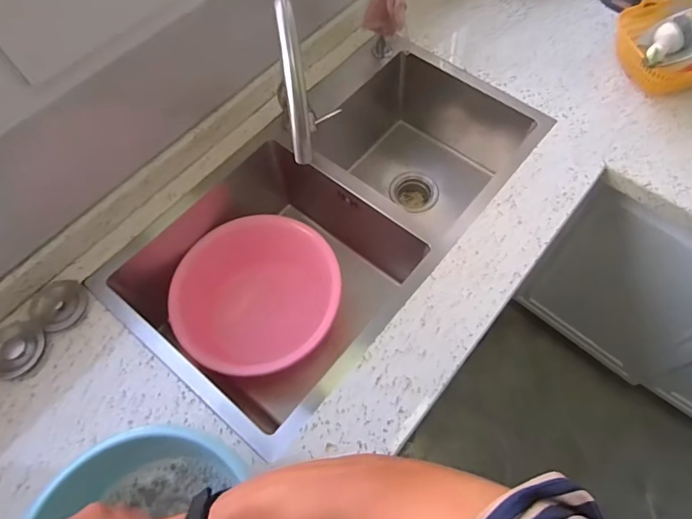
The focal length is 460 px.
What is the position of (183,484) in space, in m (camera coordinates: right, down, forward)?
(-0.200, 0.280, 0.589)

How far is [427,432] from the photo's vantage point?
1.417 meters

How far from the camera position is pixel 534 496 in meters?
0.247

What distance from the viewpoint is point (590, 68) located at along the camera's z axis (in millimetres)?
916

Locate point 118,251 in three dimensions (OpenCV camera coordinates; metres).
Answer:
(-0.377, -0.014, 0.796)

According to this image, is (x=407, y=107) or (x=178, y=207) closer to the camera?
(x=178, y=207)

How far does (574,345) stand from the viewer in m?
1.429

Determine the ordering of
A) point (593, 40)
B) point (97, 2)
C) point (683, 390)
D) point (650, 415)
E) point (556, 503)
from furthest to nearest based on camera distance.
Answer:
1. point (650, 415)
2. point (683, 390)
3. point (593, 40)
4. point (97, 2)
5. point (556, 503)

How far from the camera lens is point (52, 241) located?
2.474 feet

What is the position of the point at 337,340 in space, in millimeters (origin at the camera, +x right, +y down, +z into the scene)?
(-15, 164, 942)

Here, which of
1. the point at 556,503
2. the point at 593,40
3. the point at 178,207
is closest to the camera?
the point at 556,503

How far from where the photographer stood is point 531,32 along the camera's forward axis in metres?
0.981

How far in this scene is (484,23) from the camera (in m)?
1.000

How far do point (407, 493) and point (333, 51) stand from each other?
0.877 meters

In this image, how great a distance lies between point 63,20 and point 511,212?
0.701m

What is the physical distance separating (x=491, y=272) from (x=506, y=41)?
0.555 metres

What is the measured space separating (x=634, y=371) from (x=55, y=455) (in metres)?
1.392

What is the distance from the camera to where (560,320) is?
1383 millimetres

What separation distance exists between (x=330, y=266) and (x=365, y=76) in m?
0.429

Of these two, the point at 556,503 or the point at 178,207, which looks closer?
the point at 556,503

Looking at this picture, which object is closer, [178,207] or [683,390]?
[178,207]

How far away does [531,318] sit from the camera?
1460 mm

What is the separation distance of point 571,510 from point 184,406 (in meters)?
0.556
